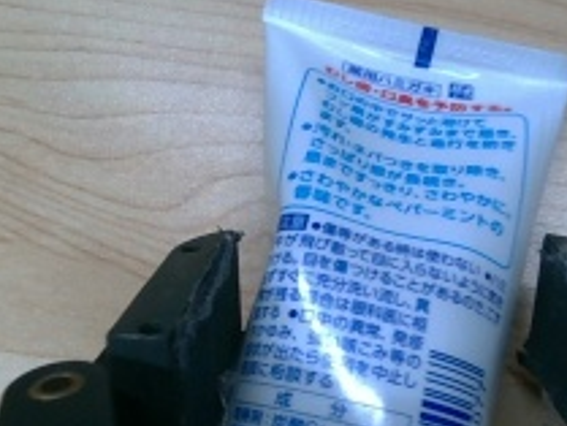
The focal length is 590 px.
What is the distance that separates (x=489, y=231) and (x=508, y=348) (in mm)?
28

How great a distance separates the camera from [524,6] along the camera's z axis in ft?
0.413

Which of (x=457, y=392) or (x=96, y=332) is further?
(x=96, y=332)

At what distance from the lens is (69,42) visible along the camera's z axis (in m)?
0.142

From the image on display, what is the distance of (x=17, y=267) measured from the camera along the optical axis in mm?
128

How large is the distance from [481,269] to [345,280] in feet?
0.072

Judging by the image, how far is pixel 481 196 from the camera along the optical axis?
0.094m

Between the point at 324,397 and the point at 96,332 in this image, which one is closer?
the point at 324,397

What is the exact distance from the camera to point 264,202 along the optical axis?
123 mm

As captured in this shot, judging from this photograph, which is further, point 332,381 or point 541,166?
point 541,166

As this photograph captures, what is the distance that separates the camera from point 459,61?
0.365ft

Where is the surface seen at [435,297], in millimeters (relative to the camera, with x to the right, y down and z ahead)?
(22, 12, 83)

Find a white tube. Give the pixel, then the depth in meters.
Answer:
(392,269), 0.084 meters

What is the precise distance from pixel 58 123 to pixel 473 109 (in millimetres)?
89

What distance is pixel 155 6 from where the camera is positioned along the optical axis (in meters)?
0.141

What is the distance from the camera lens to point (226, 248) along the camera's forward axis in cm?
9.0

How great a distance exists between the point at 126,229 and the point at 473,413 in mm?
79

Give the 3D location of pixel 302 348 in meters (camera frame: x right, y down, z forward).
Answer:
(0.003, 0.018, 0.078)
